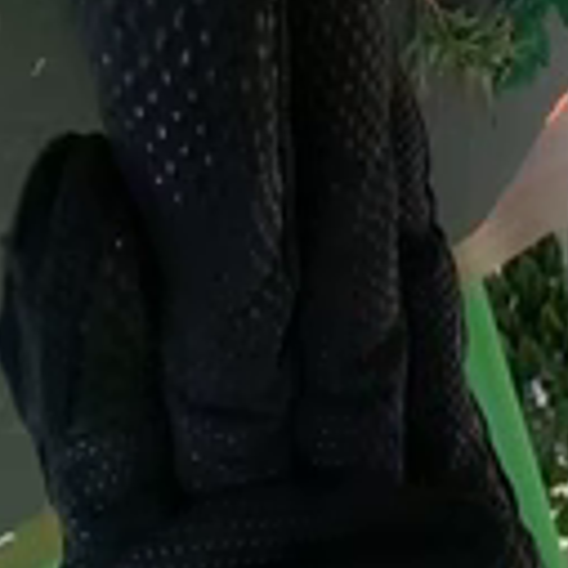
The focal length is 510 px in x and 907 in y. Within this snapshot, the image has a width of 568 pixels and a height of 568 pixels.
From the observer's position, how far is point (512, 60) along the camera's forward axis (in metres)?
0.238

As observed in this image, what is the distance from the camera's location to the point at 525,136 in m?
0.337

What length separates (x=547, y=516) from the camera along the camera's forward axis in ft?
4.252

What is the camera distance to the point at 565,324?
2780mm

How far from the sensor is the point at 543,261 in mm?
2844

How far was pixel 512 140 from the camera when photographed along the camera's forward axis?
1.077ft

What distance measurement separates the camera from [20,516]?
34.1 centimetres

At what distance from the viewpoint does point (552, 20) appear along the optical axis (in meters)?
0.250
